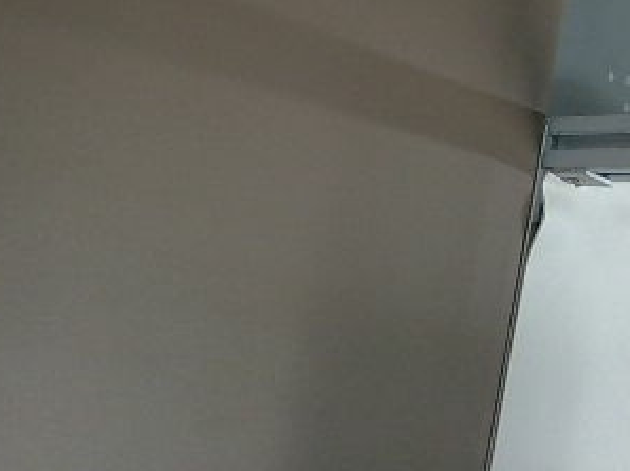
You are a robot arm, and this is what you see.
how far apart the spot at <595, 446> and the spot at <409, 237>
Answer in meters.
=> roughly 0.192 meters
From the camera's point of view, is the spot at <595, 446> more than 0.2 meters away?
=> yep
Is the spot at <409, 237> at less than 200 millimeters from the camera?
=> nope
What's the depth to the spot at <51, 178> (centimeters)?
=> 36.9 centimeters from the camera.
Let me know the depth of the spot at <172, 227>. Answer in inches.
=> About 15.8 inches.
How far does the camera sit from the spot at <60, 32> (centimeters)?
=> The depth is 36.6 centimeters.
